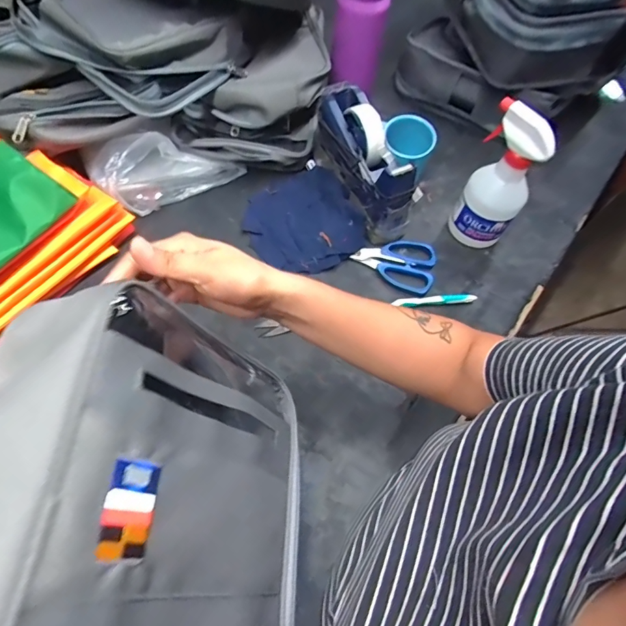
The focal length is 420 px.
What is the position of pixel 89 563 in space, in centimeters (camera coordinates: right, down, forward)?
(-10.5, 11.7, 19.6)

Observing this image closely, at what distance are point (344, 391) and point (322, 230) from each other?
22.6cm

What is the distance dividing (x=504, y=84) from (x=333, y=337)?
519 mm

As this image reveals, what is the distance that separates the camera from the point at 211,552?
0.262m

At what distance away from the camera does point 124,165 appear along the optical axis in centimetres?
55.5

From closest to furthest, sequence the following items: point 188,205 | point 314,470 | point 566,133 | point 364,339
point 364,339 < point 314,470 < point 188,205 < point 566,133

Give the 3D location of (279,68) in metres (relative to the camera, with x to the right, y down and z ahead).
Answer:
(-0.048, -0.353, 0.605)

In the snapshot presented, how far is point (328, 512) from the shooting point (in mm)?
445

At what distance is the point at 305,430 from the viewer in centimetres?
48.3

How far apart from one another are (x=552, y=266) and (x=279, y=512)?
0.518 meters

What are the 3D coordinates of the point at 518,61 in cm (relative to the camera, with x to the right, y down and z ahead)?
(30.1, -36.9, 61.3)

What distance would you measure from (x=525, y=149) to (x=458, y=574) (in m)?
0.447

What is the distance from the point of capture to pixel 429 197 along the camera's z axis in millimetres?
653

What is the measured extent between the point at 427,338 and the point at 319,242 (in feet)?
0.849

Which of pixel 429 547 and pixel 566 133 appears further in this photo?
pixel 566 133

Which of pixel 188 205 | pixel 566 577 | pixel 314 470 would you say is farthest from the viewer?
pixel 188 205

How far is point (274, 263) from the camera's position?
0.580 metres

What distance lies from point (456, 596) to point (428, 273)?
1.386 ft

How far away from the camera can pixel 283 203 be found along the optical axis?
0.621m

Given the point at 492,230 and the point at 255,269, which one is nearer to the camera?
the point at 255,269

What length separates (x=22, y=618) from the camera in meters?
0.170

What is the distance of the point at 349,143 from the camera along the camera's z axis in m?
0.569

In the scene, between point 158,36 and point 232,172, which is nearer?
point 158,36
